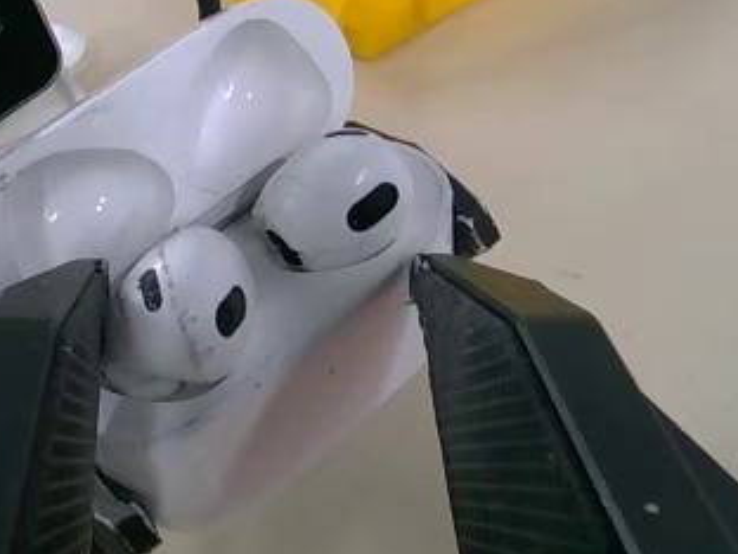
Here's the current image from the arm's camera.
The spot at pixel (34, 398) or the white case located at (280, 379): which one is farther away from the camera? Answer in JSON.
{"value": "white case located at (280, 379)"}
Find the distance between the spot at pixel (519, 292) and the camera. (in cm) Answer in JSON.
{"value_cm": 8.7}
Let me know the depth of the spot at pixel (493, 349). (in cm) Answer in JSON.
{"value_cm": 8.1}
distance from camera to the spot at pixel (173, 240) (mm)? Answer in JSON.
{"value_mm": 104}
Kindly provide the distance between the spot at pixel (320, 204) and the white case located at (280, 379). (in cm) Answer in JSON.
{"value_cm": 2.2}
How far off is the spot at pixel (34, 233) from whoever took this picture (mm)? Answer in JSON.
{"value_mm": 104}
